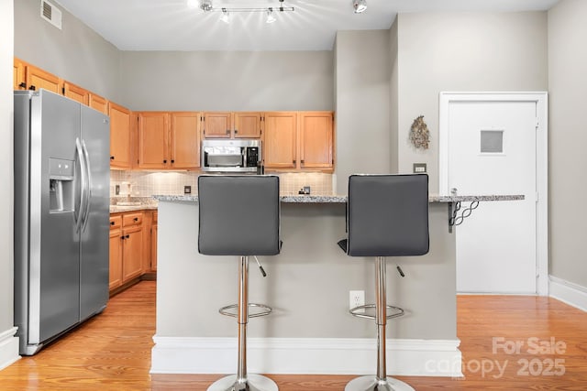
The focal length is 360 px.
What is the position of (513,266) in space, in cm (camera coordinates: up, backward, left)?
(-75, -381, -233)

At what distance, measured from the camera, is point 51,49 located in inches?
140

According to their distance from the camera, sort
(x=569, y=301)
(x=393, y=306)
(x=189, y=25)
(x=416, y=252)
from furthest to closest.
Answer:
(x=189, y=25) → (x=569, y=301) → (x=393, y=306) → (x=416, y=252)

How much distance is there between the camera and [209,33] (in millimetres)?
4398

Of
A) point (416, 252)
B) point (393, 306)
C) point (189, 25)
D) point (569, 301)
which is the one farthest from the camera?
point (189, 25)

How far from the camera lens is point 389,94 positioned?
168 inches

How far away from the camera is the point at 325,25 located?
4195mm

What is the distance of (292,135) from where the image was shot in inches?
188

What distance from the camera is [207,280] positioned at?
85.7 inches

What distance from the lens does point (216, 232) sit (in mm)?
1741

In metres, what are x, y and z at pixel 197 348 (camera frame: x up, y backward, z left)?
(-0.92, -2.16, 0.58)

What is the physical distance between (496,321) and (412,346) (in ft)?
4.32

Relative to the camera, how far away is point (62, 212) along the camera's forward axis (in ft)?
8.43

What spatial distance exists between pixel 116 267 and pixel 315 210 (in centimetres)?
259

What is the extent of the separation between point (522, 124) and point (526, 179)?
1.95ft

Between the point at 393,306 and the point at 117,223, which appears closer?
the point at 393,306

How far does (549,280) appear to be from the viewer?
3.75 m

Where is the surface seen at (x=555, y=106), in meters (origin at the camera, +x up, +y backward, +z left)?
(0.91, -3.69, -2.69)

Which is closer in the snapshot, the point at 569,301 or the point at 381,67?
the point at 569,301

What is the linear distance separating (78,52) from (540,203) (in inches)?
207

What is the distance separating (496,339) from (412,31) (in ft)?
10.1

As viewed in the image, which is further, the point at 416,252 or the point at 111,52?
the point at 111,52

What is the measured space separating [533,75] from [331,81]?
7.74 ft
